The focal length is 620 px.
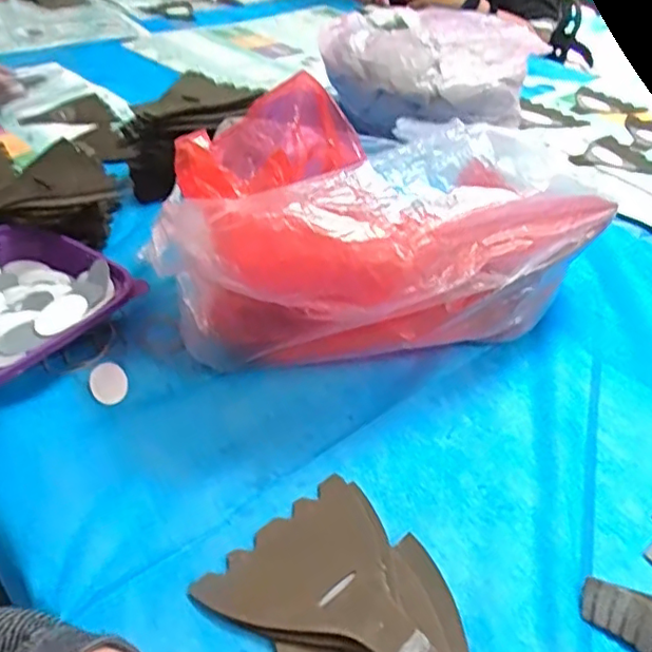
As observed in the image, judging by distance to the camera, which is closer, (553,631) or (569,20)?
(553,631)

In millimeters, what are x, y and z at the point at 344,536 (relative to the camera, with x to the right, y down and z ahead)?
(12, 138, 409)

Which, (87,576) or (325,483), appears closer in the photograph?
(87,576)

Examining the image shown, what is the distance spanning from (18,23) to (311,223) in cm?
123.3

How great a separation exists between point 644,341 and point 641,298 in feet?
0.22

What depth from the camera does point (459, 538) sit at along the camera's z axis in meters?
0.42

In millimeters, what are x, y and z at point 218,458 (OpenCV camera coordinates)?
(-80, 98, 464)

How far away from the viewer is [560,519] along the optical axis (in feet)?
1.42

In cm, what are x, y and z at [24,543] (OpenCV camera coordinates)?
(-19.1, 13.8, 39.6)

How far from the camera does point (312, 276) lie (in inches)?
17.24

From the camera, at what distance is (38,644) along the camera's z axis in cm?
24.7

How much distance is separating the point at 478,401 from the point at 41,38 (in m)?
1.33

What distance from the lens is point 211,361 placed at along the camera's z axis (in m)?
0.53

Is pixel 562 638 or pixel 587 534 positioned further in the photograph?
pixel 587 534

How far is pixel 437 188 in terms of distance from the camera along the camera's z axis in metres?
0.49

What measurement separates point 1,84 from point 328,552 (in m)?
1.01

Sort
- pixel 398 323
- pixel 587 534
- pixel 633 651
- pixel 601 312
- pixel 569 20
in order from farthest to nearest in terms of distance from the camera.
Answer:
pixel 569 20, pixel 601 312, pixel 398 323, pixel 587 534, pixel 633 651

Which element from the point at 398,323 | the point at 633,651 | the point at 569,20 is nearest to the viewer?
the point at 633,651

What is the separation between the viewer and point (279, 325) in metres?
0.50

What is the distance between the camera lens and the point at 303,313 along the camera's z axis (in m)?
0.49

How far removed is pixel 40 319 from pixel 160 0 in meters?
1.60

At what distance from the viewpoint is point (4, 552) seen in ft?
1.31

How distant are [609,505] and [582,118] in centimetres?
83.1
